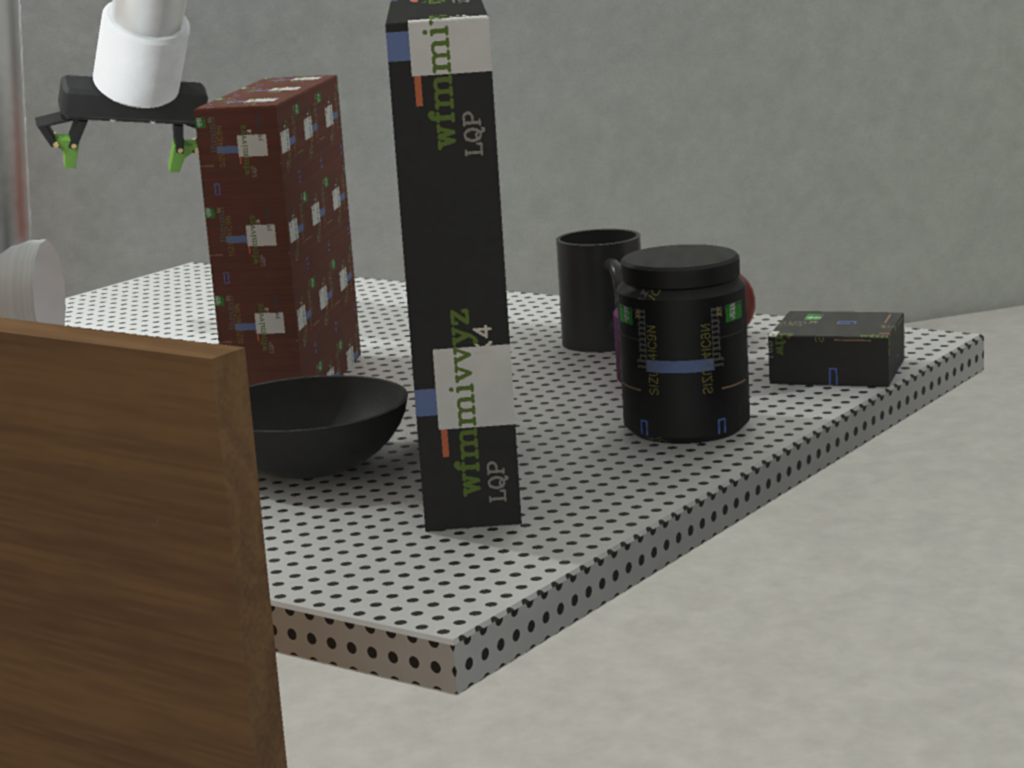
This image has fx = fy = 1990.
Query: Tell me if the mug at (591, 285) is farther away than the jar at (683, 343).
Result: Yes
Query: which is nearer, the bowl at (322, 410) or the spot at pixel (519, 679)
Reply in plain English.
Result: The nearer one is the bowl at (322, 410).
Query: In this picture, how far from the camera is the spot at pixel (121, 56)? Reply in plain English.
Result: 1.62m or so.
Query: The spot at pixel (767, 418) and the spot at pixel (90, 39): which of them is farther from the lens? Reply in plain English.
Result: My answer is the spot at pixel (90, 39).
